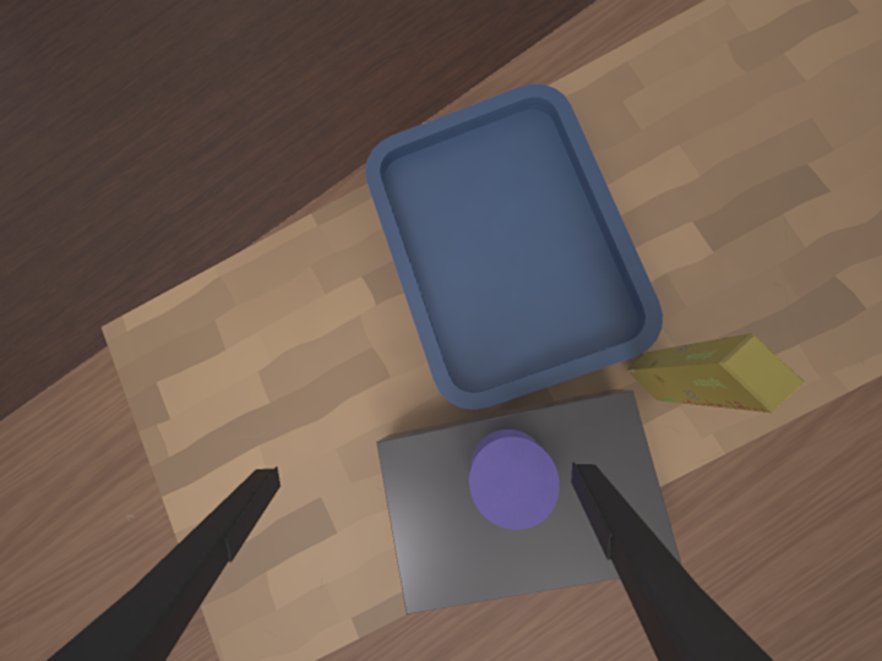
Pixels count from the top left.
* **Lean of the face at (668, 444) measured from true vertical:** 90 deg
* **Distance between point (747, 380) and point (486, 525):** 0.108 m
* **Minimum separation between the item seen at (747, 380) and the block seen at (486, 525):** 0.010 m
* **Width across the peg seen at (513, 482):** 0.032 m
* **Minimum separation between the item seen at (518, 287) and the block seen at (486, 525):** 0.004 m
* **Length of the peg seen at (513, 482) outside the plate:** 0.023 m
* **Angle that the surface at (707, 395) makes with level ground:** 90 deg
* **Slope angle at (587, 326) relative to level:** 0 deg
